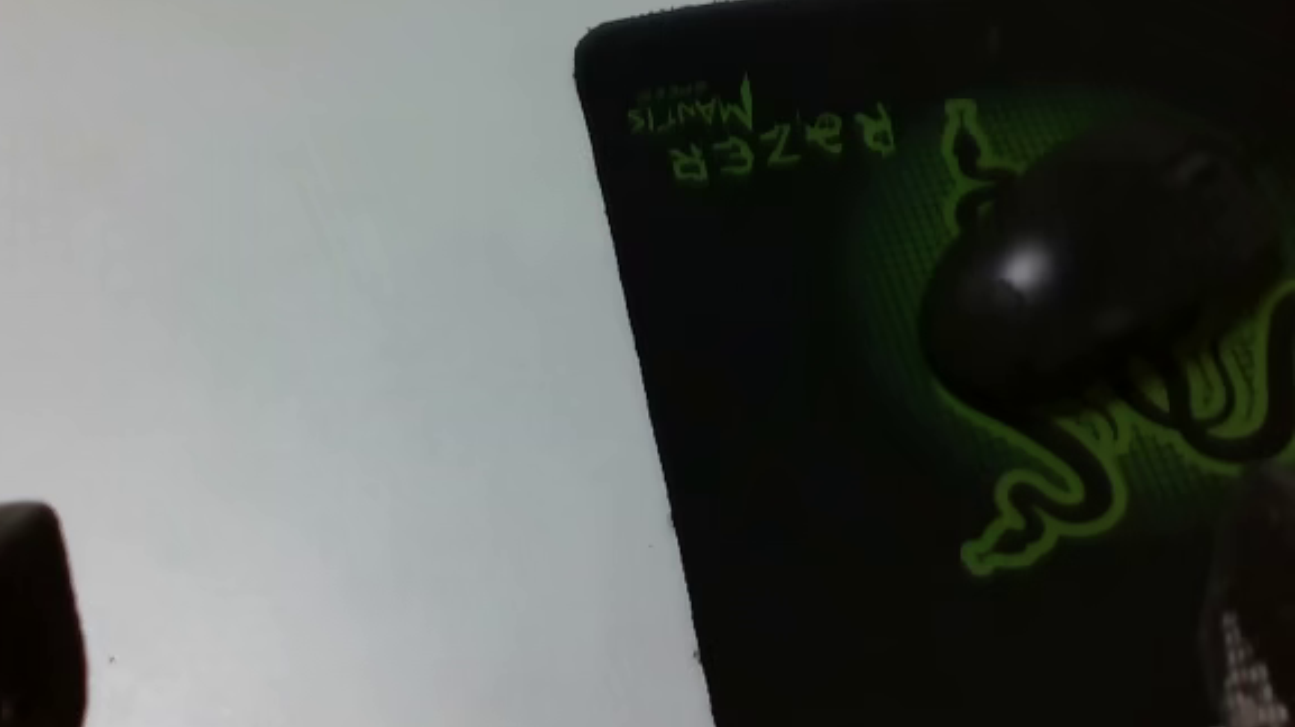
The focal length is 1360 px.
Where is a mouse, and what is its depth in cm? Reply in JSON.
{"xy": [1082, 268], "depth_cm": 35.7}
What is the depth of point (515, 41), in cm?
45.0
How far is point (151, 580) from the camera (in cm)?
10.3
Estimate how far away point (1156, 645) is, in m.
0.105
